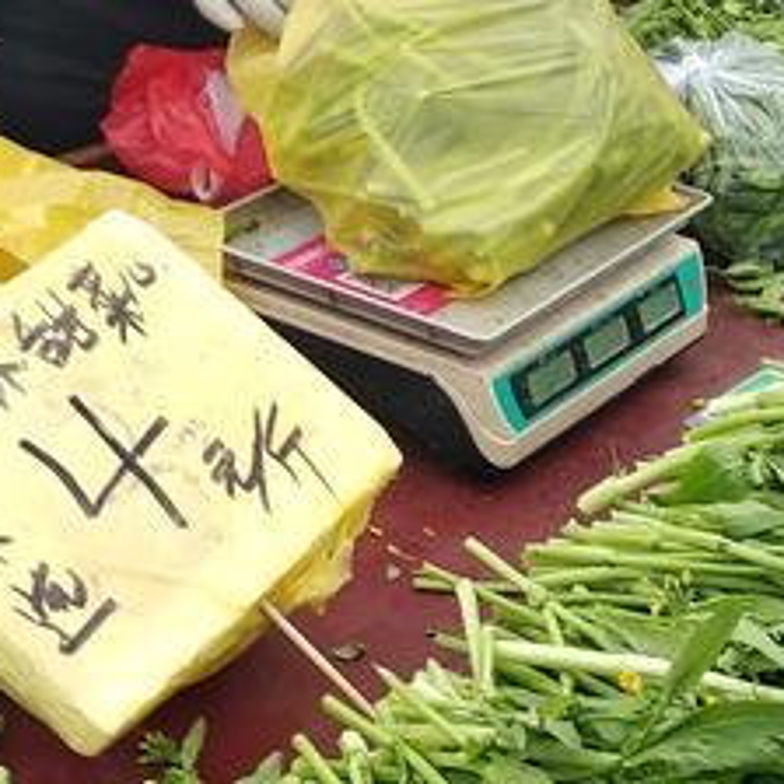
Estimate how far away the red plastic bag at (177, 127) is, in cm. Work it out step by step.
Opposite edges: (102, 135), (260, 136)
Real size: about 18.0 cm
Size in the image = sqrt((260 - 102)^2 + (136 - 135)^2) = 158 px
Focal length: about 2120 px
Distance from the camera = focal length * real size / size in the image = 2120 * 18.0 / 158 = 241.5 cm
